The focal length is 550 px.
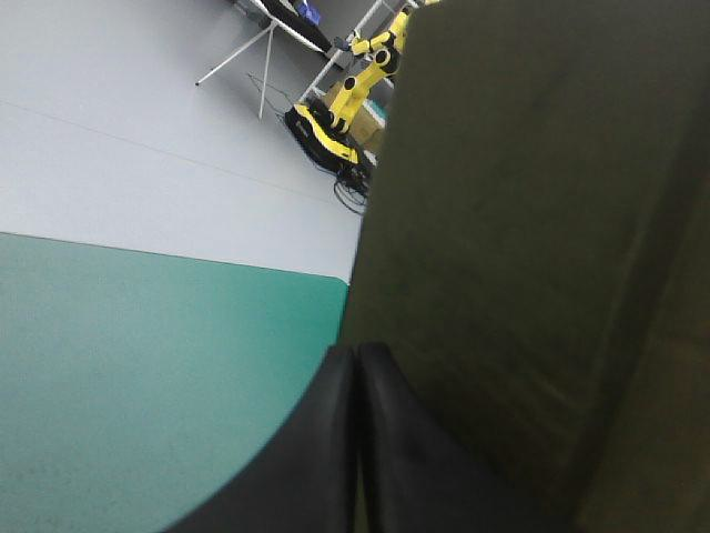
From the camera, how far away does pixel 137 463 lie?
1.722 feet

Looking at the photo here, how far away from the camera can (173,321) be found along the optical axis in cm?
70.5

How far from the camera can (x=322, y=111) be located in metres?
5.533

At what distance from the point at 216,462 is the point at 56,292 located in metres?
0.256

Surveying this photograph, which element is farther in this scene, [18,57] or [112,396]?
[18,57]

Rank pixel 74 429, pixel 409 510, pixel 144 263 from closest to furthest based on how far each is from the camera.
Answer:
pixel 409 510, pixel 74 429, pixel 144 263

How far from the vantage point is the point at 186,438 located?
587 millimetres

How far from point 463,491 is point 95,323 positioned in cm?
63.0

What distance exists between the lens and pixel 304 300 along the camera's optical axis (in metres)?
0.984

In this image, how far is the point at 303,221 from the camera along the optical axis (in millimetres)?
3802

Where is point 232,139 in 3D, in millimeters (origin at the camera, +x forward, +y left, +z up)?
(3943, 853, 720)

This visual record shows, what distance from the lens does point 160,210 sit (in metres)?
2.652

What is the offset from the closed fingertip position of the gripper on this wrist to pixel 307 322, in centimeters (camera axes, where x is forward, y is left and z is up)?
(81.5, 7.6, -11.0)

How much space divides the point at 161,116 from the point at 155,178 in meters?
0.764

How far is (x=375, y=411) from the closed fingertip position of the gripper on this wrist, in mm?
32

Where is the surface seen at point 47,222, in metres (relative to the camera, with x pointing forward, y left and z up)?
(2.072, 1.137, 0.063)

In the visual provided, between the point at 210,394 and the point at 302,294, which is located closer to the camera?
the point at 210,394

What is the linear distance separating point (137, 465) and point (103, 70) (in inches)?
132.22

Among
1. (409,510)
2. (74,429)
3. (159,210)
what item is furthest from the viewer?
(159,210)

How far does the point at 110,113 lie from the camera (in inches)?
118.88

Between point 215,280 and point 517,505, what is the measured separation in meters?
0.809

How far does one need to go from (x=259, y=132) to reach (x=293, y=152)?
36.7cm

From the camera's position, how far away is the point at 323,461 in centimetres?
7.4

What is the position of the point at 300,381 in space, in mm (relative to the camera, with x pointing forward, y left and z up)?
(798, 74, -206)

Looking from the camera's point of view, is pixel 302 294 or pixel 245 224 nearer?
pixel 302 294

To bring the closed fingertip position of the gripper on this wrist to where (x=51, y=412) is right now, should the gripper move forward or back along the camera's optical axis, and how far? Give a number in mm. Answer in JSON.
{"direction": "forward", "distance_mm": 385}

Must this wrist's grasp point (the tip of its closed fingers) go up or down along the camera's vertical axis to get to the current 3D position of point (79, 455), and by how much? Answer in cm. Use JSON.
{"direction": "down", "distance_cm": 16.1}
